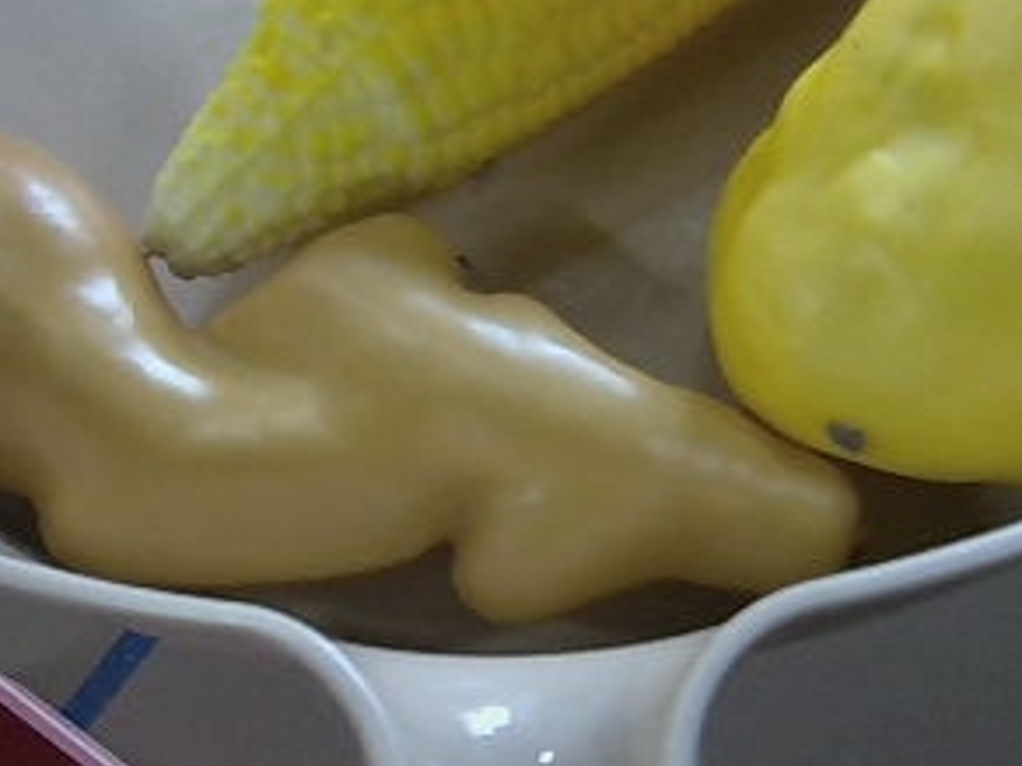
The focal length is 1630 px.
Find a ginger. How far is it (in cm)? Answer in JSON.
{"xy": [369, 414], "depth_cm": 16.8}
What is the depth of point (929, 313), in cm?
16.5
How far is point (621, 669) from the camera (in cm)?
13.5
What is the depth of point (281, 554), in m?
0.17
